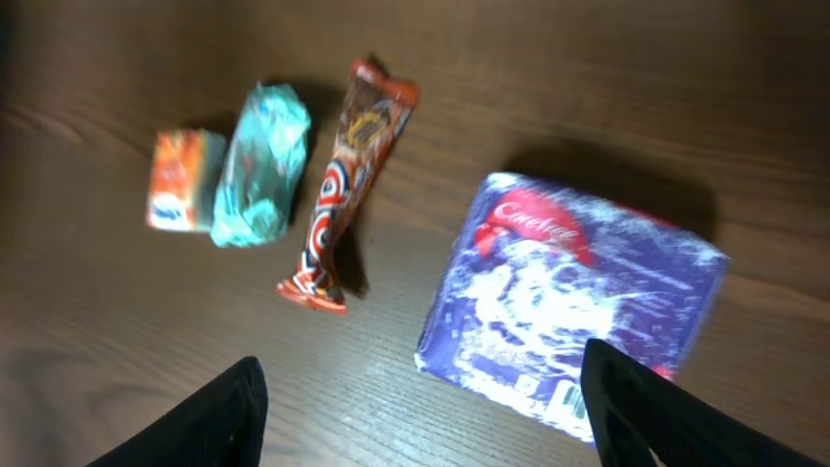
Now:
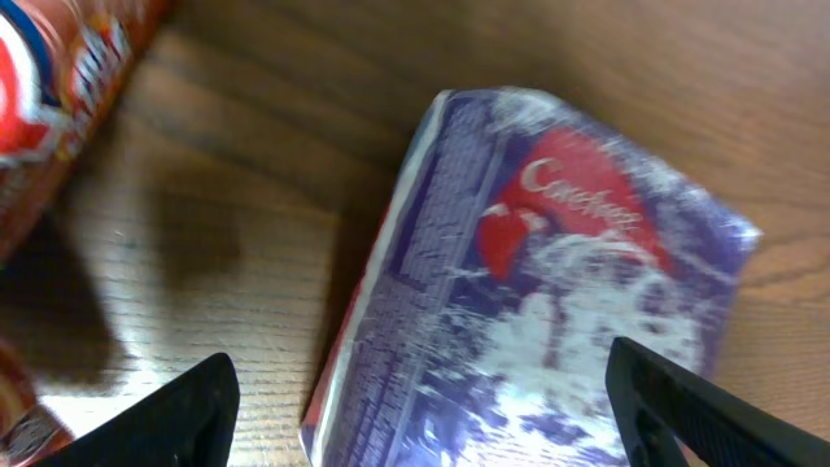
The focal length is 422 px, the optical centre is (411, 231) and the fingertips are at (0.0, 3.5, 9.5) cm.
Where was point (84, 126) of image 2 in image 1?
[358, 196]
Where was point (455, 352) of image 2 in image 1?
[459, 285]
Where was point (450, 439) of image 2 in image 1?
[457, 325]
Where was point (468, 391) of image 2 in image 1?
[465, 304]
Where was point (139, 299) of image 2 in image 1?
[374, 264]
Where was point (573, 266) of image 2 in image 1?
[523, 255]
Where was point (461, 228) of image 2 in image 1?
[469, 233]
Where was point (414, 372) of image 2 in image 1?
[445, 292]
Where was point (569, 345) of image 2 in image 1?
[514, 292]
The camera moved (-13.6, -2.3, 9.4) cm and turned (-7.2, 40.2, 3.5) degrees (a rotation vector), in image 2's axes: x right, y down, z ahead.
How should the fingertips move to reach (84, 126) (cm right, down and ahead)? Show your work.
Match in image 1: (358, 196)
Lens distortion: small
With the camera's turn undone = (358, 196) rotated by (7.2, -40.2, -3.5) degrees = (-61, 127)
Disparity in x = -61 - 84 = -145 px
Pixels from centre = -61 - 411 = -472 px
Depth = (focal length * move right - pixels from centre * move ahead) / disparity = (422 * (-13.6) - (-472) * 9.4) / (-145) = (-5739.2 - (-4436.8)) / (-145) = -1302.4 / (-145) = 9.0 cm
Right of the camera = (x - centre x) * depth / focal length = (84 - 411) * 9.0 / 422 = -7.0 cm
Down from the camera = (y - centre y) * depth / focal length = (126 - 231) * 9.0 / 422 = -2.2 cm
From the fingertips = (right, down, depth) - fingertips = (-7.0, -2.2, 9.0) - (0.0, 3.5, 9.5) = (-7.0, -5.7, -0.5) cm
If I closed now, would that point be between the fingertips? no
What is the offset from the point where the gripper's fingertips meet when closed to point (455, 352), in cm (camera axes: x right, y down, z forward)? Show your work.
Match in image 1: (459, 285)
Lens distortion: small
With the camera's turn undone = (459, 285) rotated by (7.2, -40.2, -3.5) degrees = (133, 241)
Disparity in x = 133 - 455 = -322 px
Pixels from centre = 133 - 411 = -278 px
Depth = (focal length * move right - pixels from centre * move ahead) / disparity = (422 * (-13.6) - (-278) * 9.4) / (-322) = (-5739.2 - (-2613.2)) / (-322) = -3126 / (-322) = 9.7 cm
Right of the camera = (x - centre x) * depth / focal length = (455 - 411) * 9.7 / 422 = 1.0 cm
Down from the camera = (y - centre y) * depth / focal length = (352 - 231) * 9.7 / 422 = 2.8 cm
From the fingertips = (right, down, depth) - fingertips = (1.0, 2.8, 9.7) - (0.0, 3.5, 9.5) = (1.0, -0.7, 0.2) cm
If I closed now, would that point be between the fingertips? maybe
